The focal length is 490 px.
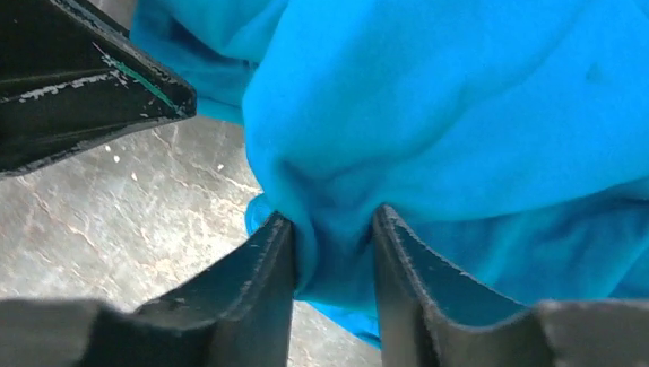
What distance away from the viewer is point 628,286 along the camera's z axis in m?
0.180

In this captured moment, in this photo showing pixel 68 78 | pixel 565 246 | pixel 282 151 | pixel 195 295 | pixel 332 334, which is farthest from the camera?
pixel 332 334

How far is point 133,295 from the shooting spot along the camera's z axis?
24.1cm

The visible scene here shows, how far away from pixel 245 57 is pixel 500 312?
0.161 metres

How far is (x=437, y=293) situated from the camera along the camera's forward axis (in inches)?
3.23

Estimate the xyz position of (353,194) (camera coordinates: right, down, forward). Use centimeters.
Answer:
(0.9, 0.3, 14.7)

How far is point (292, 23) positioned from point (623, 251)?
0.142 meters

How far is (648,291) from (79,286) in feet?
0.821

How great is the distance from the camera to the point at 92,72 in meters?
0.162

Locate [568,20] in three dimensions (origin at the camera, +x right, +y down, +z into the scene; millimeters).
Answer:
(75, -50, 146)

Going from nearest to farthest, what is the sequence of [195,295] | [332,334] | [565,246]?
[195,295] < [565,246] < [332,334]

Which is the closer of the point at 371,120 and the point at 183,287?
the point at 183,287

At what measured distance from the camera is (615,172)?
152 millimetres

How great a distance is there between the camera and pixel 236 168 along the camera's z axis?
234 mm

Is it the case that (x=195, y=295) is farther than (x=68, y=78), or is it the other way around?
(x=68, y=78)

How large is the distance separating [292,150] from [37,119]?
0.289ft

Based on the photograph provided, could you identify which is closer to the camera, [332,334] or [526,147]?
[526,147]

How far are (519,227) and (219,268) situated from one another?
122 millimetres

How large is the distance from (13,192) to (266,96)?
0.633 feet

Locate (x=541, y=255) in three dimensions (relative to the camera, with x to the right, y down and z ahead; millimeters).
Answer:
(81, 27, 182)

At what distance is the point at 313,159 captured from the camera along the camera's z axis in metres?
0.136

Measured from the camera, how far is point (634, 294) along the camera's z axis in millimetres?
180

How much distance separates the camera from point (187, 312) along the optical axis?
0.071 m
